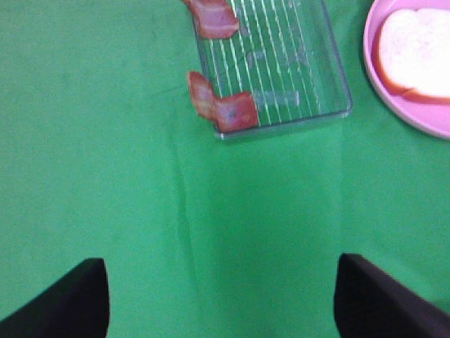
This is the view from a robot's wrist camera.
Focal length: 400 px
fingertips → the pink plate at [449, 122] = 15.2 inches
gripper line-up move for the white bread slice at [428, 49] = 8.5 inches right; 1.9 inches up
